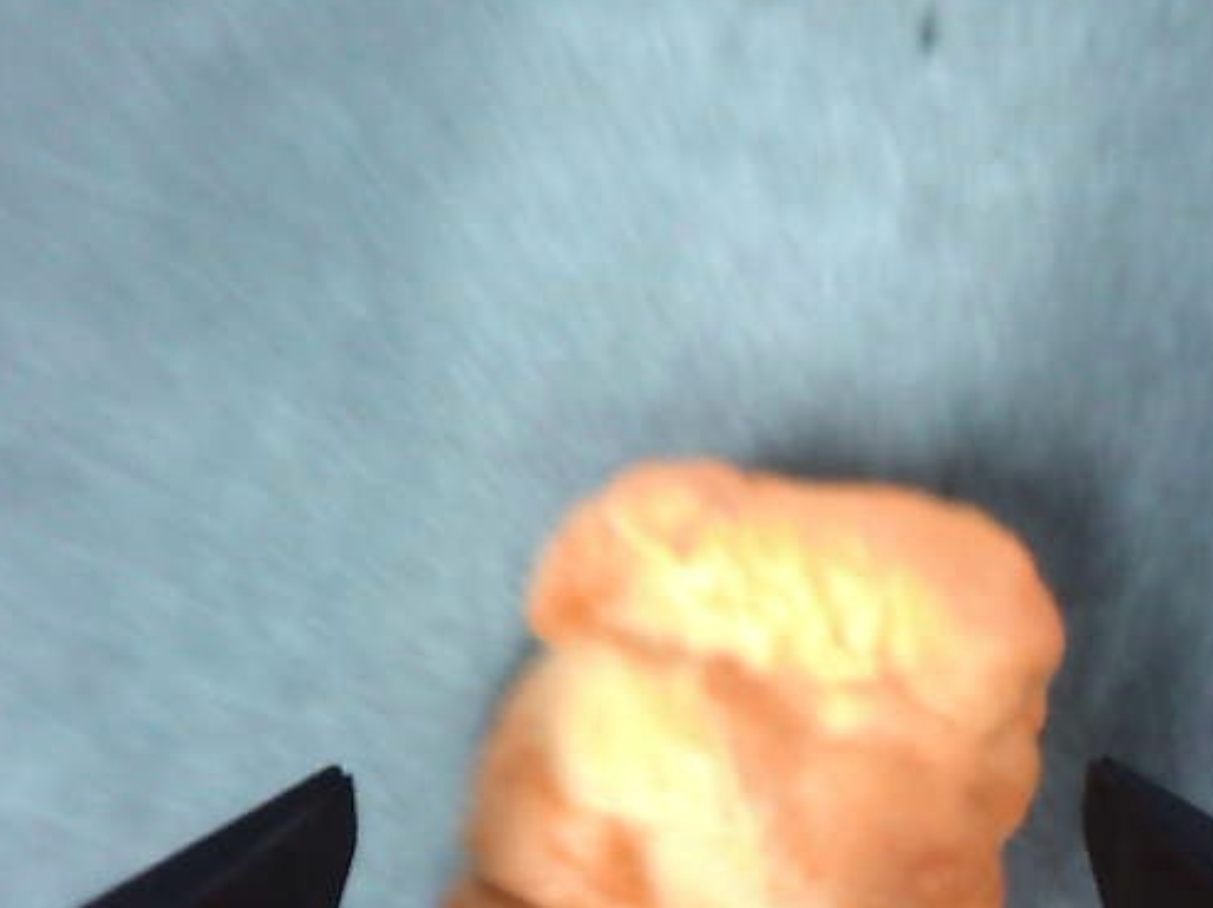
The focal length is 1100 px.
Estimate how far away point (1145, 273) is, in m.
0.145
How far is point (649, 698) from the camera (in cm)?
10.9
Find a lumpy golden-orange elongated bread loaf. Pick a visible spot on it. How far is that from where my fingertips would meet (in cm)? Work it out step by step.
Where the fingertips would meet: pixel (728, 799), depth ≈ 12.3 cm
Lumpy golden-orange elongated bread loaf: pixel (762, 808), depth ≈ 10.4 cm
Ahead = object depth - fingertip depth = 10.4 - 12.3 = -1.9 cm
Right of the fingertips ≈ 0.3 cm
Down from the fingertips ≈ -0.4 cm
Distance = √(ahead² + right² + down²) = √((-1.9)² + 0.3² + (-0.4)²) = 2.0 cm
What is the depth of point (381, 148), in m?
0.162
